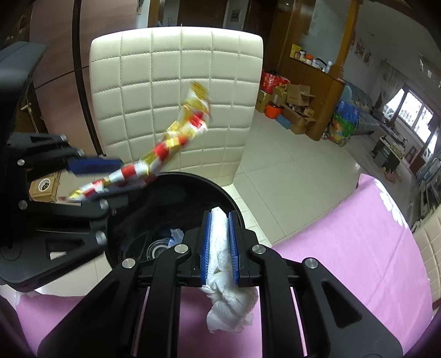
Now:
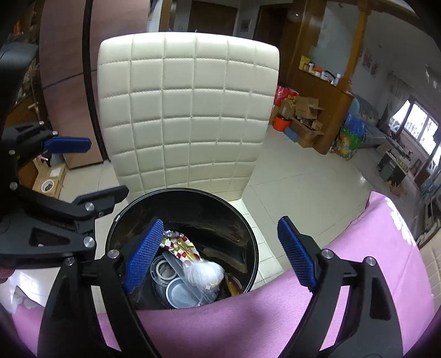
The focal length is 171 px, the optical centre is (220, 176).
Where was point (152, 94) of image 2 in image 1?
[142, 86]
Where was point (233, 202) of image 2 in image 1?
[224, 187]
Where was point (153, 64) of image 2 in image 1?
[141, 58]
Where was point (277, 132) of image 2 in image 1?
[269, 120]
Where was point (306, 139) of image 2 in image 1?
[298, 126]
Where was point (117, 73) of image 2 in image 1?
[108, 69]
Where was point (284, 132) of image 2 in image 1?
[276, 119]
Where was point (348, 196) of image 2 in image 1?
[341, 181]
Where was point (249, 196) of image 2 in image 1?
[242, 182]
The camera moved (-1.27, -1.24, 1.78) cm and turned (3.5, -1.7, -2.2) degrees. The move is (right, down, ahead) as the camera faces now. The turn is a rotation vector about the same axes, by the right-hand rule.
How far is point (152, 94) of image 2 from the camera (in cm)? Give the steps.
Match in image 1: (142, 86)
Lens distortion: too large to triangulate
Estimated depth ~ 27.8 cm
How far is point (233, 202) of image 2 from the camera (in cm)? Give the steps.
Match in image 1: (224, 187)
Lens distortion: small
With the camera's turn undone = (224, 187) rotated by (-3.5, 1.7, 2.2) degrees = (228, 198)
Parallax in x = 228 - 233 = -5 px, too small to triangulate
Estimated depth ~ 59.5 cm
